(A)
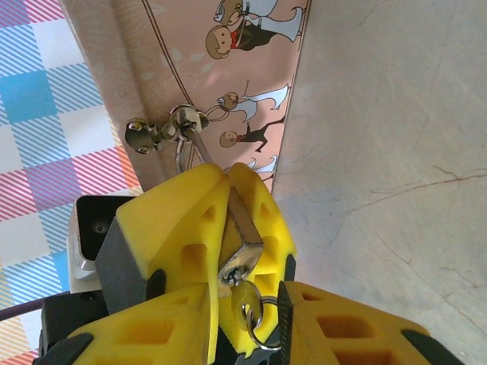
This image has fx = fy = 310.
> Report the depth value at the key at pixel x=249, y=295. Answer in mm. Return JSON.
{"result_mm": 104}
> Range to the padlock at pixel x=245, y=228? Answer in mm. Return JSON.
{"result_mm": 98}
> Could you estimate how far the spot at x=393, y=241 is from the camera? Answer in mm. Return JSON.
{"result_mm": 111}
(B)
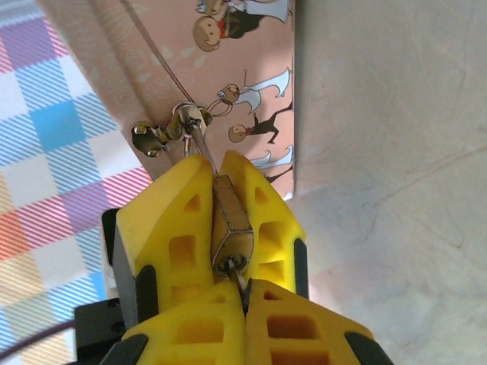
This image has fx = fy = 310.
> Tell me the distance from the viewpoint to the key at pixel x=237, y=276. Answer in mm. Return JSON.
{"result_mm": 92}
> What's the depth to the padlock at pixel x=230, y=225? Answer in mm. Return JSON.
{"result_mm": 91}
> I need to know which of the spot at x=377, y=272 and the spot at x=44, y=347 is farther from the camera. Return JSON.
{"result": "spot at x=44, y=347"}
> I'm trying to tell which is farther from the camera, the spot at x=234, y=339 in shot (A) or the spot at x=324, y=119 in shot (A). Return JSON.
{"result": "spot at x=324, y=119 in shot (A)"}
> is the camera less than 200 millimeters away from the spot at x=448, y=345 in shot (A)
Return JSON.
{"result": true}
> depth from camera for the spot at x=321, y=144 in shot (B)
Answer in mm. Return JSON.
{"result_mm": 161}
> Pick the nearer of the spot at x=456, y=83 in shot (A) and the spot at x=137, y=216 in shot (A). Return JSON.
{"result": "spot at x=456, y=83 in shot (A)"}
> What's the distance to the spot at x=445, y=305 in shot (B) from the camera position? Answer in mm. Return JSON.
{"result_mm": 109}
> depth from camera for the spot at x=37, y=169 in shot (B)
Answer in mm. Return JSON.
{"result_mm": 616}
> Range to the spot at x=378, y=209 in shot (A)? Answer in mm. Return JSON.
{"result_mm": 114}
